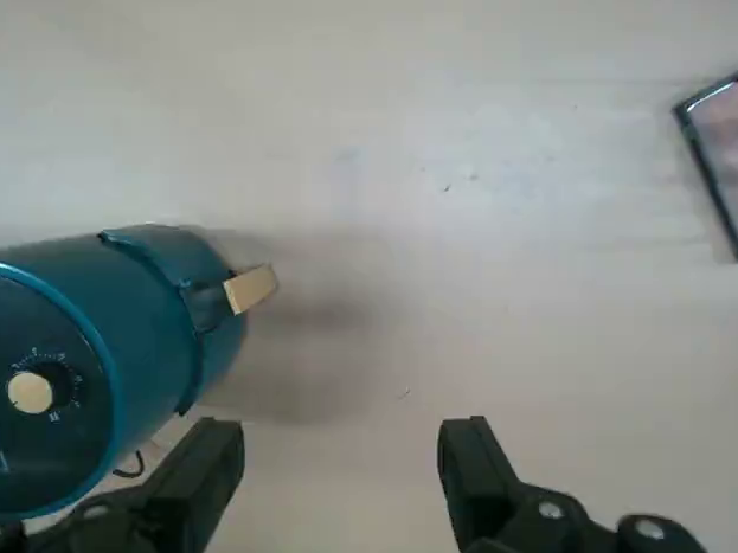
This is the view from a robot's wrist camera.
What's the distance to the spot at pixel [32, 285] from the camera position?
[A] 157 mm
[B] 337 mm
[C] 73 mm
[B] 337 mm
If I'm looking through this camera, how far away is the spot at pixel [693, 335]?
[A] 1096 mm
[B] 298 mm
[C] 572 mm
[C] 572 mm
distance from camera to the spot at pixel [621, 471]?
[A] 606 mm
[B] 396 mm
[A] 606 mm
Range to the spot at pixel [222, 380]?
[A] 391 mm
[B] 607 mm
[B] 607 mm
In the actual world, the spot at pixel [275, 486] is how far from the spot at pixel [621, 471]?
[A] 471 mm
[B] 200 mm
[C] 130 mm
[D] 307 mm
[A] 471 mm
